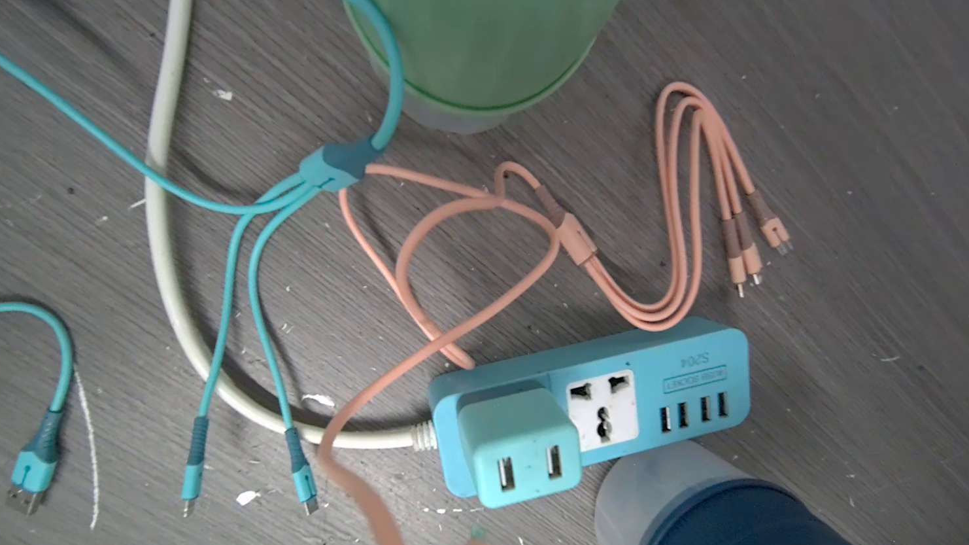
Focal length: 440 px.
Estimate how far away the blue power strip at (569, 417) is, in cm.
21.4
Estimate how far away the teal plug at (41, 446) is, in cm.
20.1
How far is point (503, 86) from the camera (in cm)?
13.1
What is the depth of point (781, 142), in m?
0.230
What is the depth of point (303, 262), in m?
0.202
